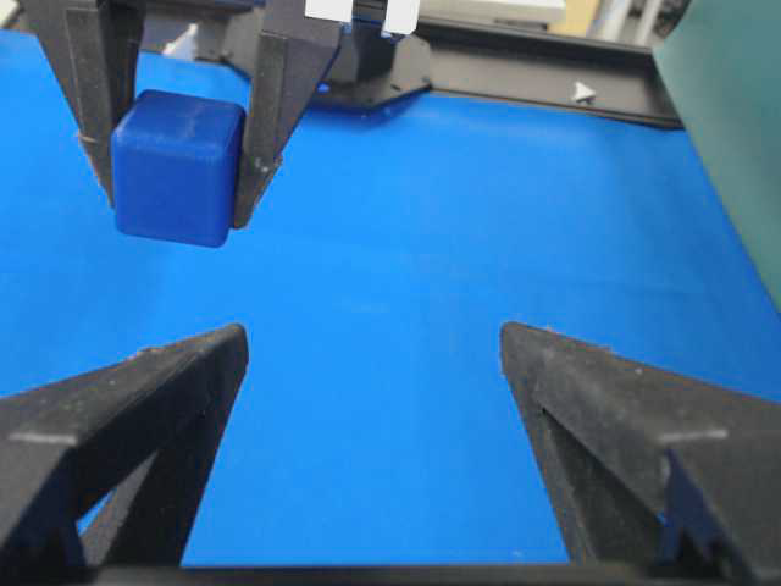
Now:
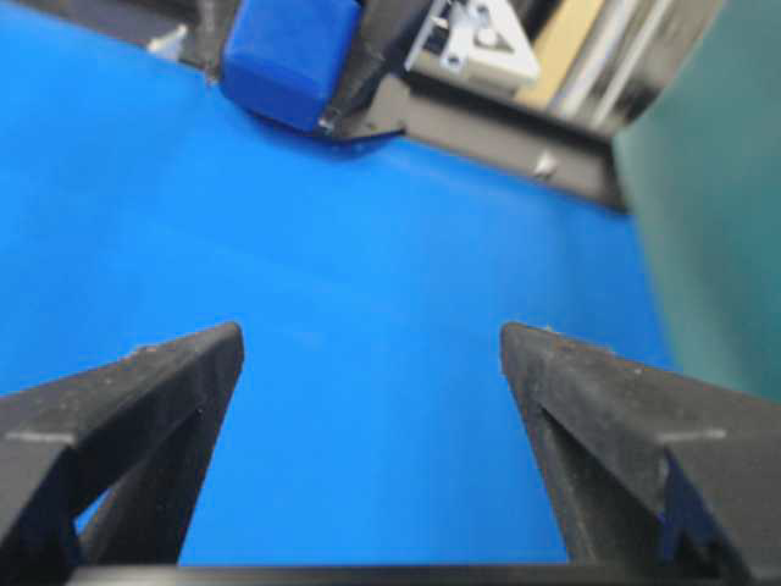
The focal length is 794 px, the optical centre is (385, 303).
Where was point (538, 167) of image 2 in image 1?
[577, 95]
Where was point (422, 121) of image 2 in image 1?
[450, 73]
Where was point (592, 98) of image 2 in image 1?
[631, 18]
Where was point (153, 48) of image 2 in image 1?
[169, 52]
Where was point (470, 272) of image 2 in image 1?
[521, 217]
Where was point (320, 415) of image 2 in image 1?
[387, 385]
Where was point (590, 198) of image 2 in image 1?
[637, 119]
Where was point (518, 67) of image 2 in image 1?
[540, 3]
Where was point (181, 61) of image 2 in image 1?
[197, 59]
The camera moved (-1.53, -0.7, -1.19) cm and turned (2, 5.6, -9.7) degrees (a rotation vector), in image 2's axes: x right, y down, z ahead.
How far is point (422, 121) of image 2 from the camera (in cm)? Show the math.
In image 1: (450, 73)
Lens distortion: small
Without the rotation = (450, 73) rotated by (-2, -5.6, 9.7) degrees = (407, 111)
Shift in x = 407 - 422 = -15 px
Pixels from centre = 407 - 385 = 22 px
Depth = (focal length × move right - pixels from centre × move ahead) / shift = (794 × (-1.53) - 22 × (-1.19)) / (-15) = (-1214.82 - (-26.18)) / (-15) = -1188.64 / (-15) = 79.2 cm
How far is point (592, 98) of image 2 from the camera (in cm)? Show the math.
In image 1: (631, 18)
Lens distortion: small
Without the rotation = (631, 18) rotated by (-2, -5.6, 9.7) degrees = (586, 93)
Shift in x = 586 - 592 = -6 px, too small to triangulate
Depth ≈ 229.4 cm
